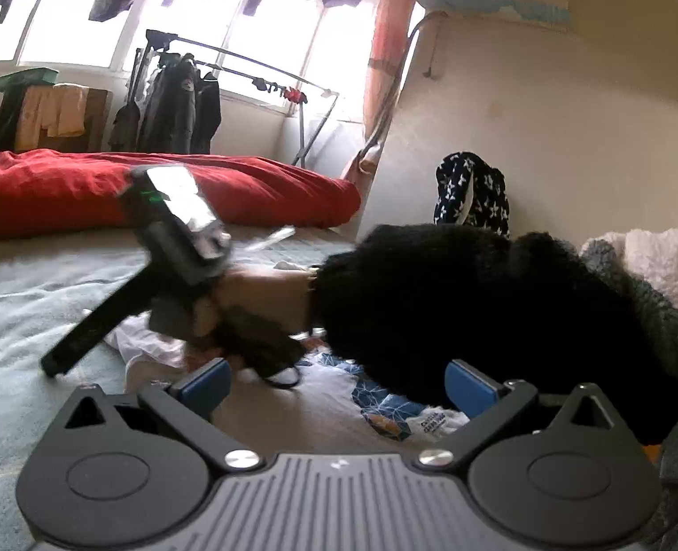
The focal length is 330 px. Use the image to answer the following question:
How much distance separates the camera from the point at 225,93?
2120 millimetres

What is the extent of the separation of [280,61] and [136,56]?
1.36 m

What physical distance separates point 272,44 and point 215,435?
296.8cm

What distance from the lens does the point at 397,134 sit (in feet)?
6.10

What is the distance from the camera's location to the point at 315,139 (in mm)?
2388

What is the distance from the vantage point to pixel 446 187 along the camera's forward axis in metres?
1.29

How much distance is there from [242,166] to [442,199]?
856 mm

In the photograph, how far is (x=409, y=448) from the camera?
0.725ft

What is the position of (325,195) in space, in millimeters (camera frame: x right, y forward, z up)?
(-39, 933, 231)

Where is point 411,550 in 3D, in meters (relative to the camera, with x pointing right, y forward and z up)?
(0.011, 0.035, -0.040)

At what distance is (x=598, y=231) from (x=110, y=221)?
5.707 ft

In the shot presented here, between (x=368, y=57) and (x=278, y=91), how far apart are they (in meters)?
0.87

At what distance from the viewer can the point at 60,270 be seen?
312 mm

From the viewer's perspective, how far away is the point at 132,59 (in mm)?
1499

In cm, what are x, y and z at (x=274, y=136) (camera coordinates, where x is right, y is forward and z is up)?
(-55.2, 261.1, 118.9)

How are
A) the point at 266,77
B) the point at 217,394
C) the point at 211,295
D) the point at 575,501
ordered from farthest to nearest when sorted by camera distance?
the point at 266,77, the point at 211,295, the point at 217,394, the point at 575,501

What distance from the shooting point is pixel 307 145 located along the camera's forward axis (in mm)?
2417

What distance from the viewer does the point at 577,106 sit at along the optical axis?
1152 millimetres

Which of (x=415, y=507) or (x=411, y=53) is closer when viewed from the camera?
(x=415, y=507)

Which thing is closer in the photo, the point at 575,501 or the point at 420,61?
the point at 575,501

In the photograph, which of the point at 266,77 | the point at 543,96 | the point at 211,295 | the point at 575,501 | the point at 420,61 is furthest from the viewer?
the point at 266,77

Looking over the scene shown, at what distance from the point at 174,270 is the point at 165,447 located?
136 millimetres

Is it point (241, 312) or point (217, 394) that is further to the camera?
point (241, 312)
